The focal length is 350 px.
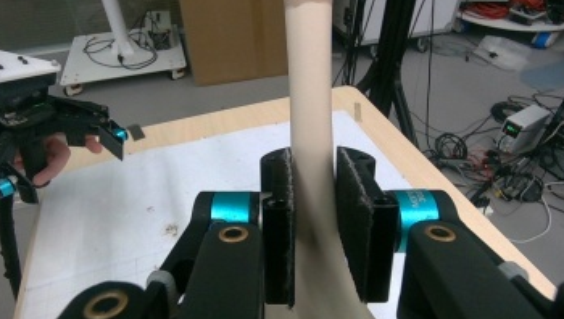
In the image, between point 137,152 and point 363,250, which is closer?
point 363,250

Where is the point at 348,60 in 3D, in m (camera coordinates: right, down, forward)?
(0.320, -0.476, 1.693)

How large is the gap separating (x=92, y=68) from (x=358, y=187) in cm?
224.4

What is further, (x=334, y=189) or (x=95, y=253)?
(x=95, y=253)

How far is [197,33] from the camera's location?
1.845m

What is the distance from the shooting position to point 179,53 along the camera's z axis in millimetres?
2091

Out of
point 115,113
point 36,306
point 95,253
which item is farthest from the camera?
point 115,113

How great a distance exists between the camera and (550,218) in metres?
1.300

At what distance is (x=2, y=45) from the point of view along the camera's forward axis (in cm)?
223.0

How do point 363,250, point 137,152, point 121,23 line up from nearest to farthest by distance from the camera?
point 363,250 < point 137,152 < point 121,23

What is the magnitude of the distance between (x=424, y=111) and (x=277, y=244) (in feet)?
6.278

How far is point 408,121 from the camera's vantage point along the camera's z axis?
59.06 inches

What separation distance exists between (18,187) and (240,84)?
1761 mm

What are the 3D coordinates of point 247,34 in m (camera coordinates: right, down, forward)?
(-0.188, -0.674, 1.900)

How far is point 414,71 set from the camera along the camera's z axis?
7.032ft

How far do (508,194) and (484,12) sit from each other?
5.482 feet

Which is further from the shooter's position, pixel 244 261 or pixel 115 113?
pixel 115 113

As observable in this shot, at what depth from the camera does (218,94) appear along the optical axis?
1.931 meters

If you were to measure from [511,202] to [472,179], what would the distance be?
0.160 meters

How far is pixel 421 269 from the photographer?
0.207 feet

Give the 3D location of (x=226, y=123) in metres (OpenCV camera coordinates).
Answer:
(-0.103, -0.067, 0.650)

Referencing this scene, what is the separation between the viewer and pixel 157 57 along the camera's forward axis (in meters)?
2.062

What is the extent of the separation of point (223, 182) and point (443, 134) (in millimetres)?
1359
